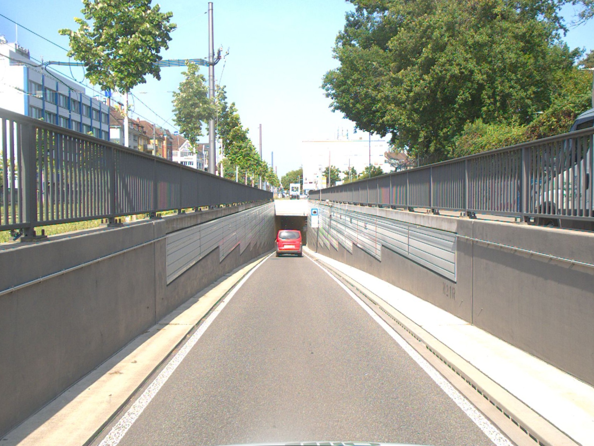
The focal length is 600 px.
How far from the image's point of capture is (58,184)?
576 cm

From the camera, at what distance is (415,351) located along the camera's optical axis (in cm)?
745

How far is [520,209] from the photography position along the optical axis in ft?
26.5

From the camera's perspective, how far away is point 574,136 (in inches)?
253

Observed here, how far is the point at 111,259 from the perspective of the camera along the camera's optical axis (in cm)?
676

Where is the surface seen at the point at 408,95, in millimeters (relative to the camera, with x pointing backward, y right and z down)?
(-41844, 7825, -8508)

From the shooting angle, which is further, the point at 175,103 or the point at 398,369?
the point at 175,103

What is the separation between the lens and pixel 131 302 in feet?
24.8

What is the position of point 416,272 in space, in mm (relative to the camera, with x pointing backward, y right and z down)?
(-13250, 2642, 1042)

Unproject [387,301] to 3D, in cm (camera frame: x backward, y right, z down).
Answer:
(-1250, 188, 157)

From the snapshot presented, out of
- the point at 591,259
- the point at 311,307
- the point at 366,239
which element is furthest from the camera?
the point at 366,239

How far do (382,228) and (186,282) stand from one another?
7.85 metres

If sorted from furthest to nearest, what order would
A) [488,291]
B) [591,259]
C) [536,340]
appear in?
[488,291] → [536,340] → [591,259]

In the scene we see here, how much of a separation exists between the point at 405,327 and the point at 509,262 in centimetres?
230

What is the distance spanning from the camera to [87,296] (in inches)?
233

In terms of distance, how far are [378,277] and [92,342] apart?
44.6 feet

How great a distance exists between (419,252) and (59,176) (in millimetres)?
8878

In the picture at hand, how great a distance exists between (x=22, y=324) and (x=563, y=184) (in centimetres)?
568

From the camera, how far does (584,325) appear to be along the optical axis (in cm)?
582

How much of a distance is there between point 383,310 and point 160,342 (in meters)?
5.21

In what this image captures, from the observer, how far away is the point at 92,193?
681 centimetres

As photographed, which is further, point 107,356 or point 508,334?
point 508,334
